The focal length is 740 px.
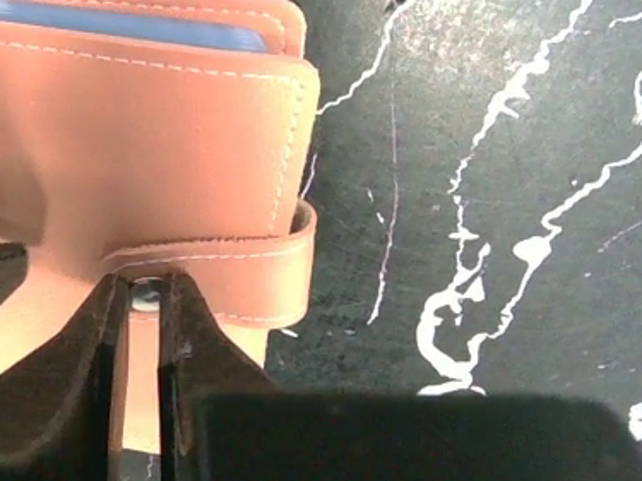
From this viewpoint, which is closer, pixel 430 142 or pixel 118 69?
pixel 118 69

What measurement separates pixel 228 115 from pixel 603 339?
0.106m

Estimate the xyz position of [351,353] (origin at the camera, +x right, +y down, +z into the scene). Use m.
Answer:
(0.007, 0.027, 0.186)

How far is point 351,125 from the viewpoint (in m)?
0.148

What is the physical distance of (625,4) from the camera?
5.33 inches

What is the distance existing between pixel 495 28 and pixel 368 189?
0.130 ft

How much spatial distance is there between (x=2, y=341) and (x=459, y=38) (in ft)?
0.386

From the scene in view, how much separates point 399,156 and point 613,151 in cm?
4.0

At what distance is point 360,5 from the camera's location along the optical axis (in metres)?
0.133

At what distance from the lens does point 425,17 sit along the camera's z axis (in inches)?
5.33

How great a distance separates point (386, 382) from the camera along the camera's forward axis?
193mm

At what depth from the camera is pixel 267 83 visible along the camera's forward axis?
0.408 feet

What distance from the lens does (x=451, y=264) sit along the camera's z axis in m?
0.170

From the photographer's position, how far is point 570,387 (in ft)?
0.636

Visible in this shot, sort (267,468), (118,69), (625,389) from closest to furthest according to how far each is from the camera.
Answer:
1. (267,468)
2. (118,69)
3. (625,389)

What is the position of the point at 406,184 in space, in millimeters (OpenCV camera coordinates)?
(17, -12, 157)

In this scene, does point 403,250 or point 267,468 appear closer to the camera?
point 267,468

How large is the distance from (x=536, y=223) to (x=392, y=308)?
37mm

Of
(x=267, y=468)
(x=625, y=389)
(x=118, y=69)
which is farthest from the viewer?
(x=625, y=389)

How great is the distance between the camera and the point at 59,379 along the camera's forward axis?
3.39 inches

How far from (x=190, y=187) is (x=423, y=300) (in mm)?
65

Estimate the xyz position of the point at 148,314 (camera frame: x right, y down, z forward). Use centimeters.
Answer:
(-3.7, 1.6, 15.6)

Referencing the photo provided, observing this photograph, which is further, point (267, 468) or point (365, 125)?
point (365, 125)
